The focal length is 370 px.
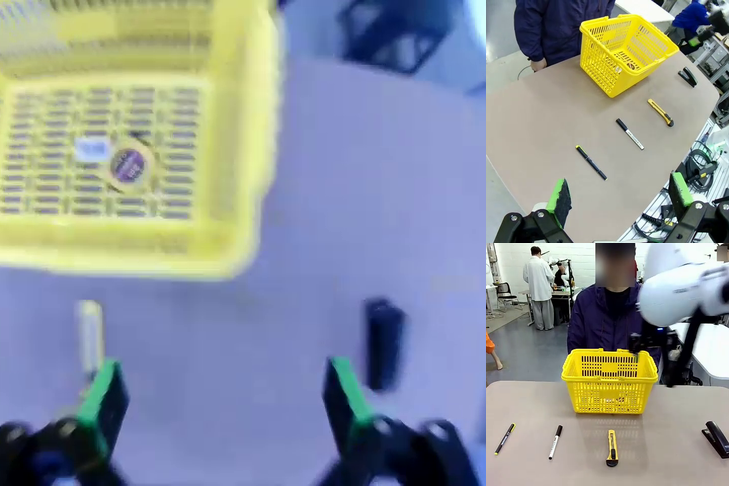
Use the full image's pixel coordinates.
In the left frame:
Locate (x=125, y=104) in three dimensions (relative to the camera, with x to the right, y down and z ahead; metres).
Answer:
(-0.139, -0.168, 0.406)

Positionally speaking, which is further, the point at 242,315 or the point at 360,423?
the point at 242,315

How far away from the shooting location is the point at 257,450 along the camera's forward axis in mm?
431

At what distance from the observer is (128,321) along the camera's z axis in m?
0.414

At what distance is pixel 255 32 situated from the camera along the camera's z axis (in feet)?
0.786

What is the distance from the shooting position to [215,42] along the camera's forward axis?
1.101 feet

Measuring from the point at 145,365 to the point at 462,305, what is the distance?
44.2 centimetres

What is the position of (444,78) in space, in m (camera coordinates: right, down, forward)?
(0.937, -0.759, 1.403)

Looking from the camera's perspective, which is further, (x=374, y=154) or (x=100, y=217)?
(x=374, y=154)

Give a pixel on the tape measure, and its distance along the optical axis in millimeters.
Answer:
(127, 165), 384 millimeters

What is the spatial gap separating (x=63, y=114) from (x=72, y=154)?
0.055 m

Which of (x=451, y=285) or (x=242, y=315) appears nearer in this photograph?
(x=242, y=315)

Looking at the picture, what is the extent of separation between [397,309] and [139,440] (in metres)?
0.360

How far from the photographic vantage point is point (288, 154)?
431 mm

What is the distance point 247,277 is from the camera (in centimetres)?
42.8

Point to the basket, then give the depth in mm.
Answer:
(99,259), 225 mm

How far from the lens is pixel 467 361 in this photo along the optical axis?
0.463 meters

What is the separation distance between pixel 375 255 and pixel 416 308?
97mm

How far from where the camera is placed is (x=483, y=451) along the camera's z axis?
474mm
